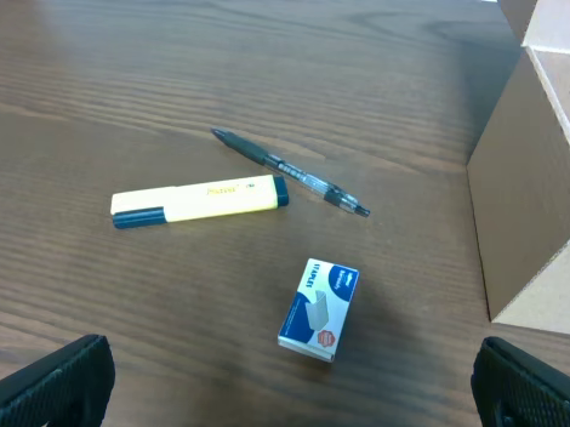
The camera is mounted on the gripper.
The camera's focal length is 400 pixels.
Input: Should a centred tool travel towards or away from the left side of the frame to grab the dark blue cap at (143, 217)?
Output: towards
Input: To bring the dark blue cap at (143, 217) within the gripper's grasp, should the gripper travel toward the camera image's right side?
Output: no
